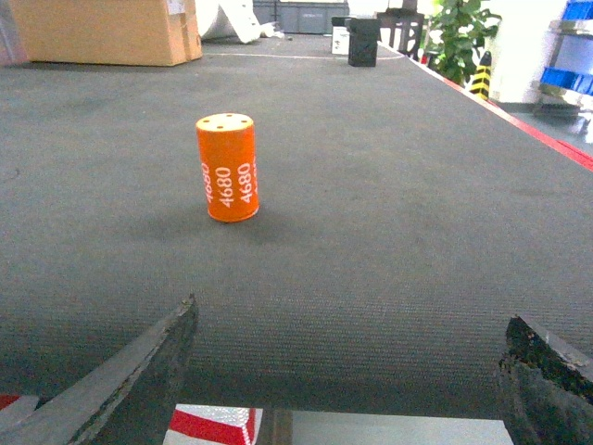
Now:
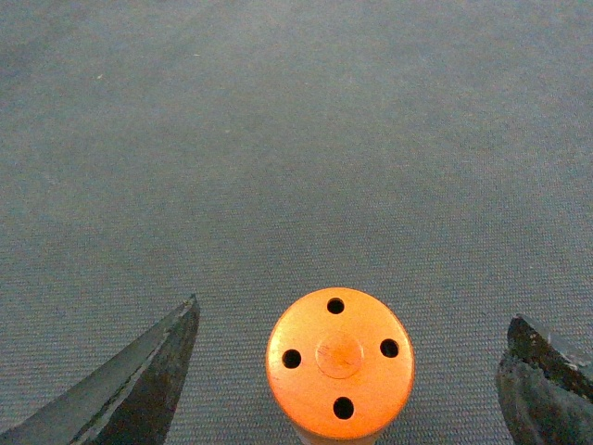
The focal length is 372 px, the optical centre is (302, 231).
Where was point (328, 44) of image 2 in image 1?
[285, 111]
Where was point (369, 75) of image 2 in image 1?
[302, 122]
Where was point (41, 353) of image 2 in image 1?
[77, 189]
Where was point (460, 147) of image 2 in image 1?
[340, 146]
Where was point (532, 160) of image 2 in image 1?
[377, 153]
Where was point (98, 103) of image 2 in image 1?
[134, 121]
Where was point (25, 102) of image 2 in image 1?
[90, 118]
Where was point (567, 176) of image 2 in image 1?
[393, 158]
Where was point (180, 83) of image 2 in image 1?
[187, 118]
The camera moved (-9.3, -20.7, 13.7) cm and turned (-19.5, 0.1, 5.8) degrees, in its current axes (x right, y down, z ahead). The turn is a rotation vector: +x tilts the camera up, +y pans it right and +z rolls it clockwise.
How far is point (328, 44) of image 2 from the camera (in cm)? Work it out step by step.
In image 1: (285, 111)
Lens distortion: small
Without the rotation = (285, 111) rotated by (19.5, -0.1, -5.8) degrees = (259, -50)
Shift in y = -50 − 44 = -94 px
Pixels from centre = -50 − 231 = -281 px
Depth = (focal length × move down − pixels from centre × move ahead) ÷ shift = (372 × (-20.7) − (-281) × 13.7) ÷ (-94) = (-7700.4 − (-3849.7)) ÷ (-94) = -3850.7 ÷ (-94) = 41.0 cm
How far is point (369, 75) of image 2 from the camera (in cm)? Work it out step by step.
In image 1: (302, 122)
Lens distortion: small
Without the rotation = (302, 122) rotated by (19.5, -0.1, -5.8) degrees = (281, -37)
Shift in y = -37 − 75 = -112 px
Pixels from centre = -37 − 231 = -268 px
Depth = (focal length × move down − pixels from centre × move ahead) ÷ shift = (372 × (-20.7) − (-268) × 13.7) ÷ (-112) = (-7700.4 − (-3671.6)) ÷ (-112) = -4028.8 ÷ (-112) = 36.0 cm
